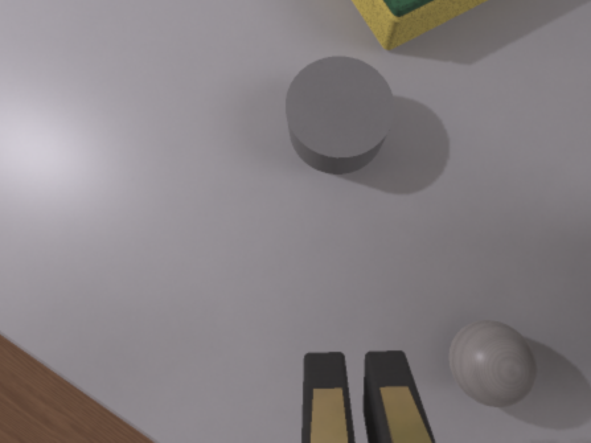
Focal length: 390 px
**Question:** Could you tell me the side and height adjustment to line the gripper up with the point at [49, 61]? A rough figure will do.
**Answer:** Left: 5 in / up: 3 in

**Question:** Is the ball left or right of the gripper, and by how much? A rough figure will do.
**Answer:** Right: 2 in

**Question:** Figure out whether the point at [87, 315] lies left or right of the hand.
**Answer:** Left

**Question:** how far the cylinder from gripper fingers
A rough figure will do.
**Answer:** 4 in

